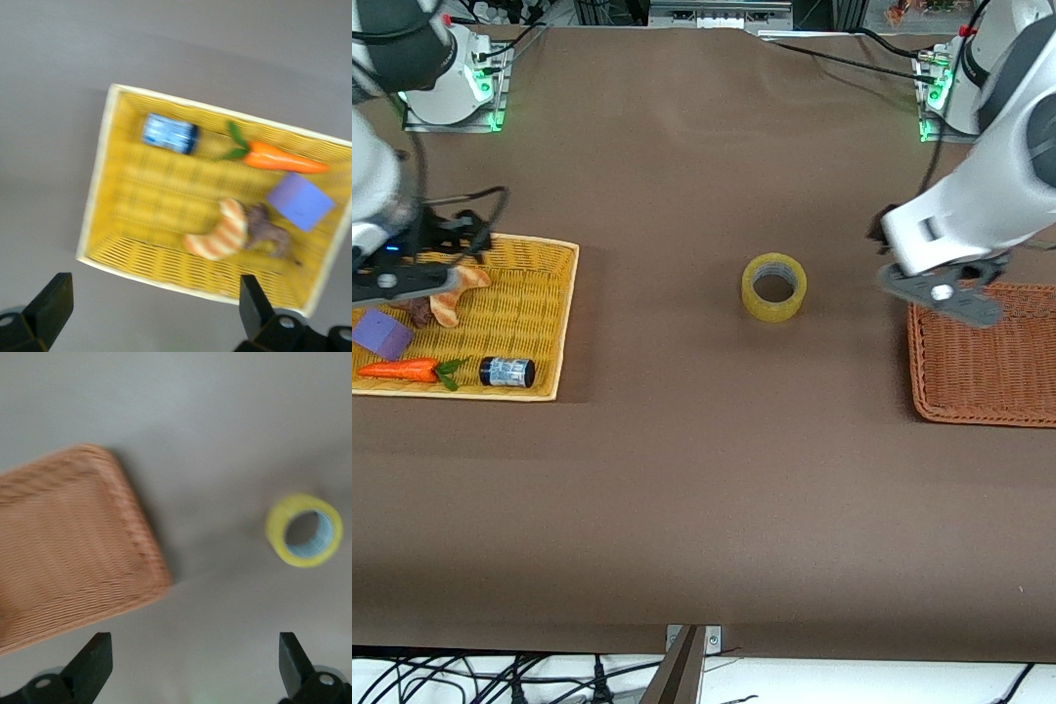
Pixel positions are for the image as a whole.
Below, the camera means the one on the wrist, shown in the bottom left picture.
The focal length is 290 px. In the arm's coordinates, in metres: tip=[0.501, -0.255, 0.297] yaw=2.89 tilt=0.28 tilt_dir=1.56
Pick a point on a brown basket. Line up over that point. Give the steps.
Brown basket: at (142, 536)
Spot straight below the gripper: (193, 502)
Error right in the picture ~ -0.072 m
Error up in the picture ~ -0.027 m
Picture right, in the arm's axes = (cos(yaw), sin(yaw)) = (cos(2.89), sin(2.89)) = (-0.969, 0.249)
Picture up, in the arm's axes = (-sin(yaw), cos(yaw)) = (-0.249, -0.969)
Move = error right * picture right + error up * picture up = -0.072 * (-0.969, 0.249) + (-0.027) * (-0.249, -0.969) = (0.076, 0.008) m
New position = tip + move = (0.501, -0.255) + (0.076, 0.008) = (0.577, -0.247) m
Length of the move = sqrt(0.076**2 + 0.008**2) = 0.076 m
Lined up before the move (within 0.02 m)? 0.076 >= 0.02, so no
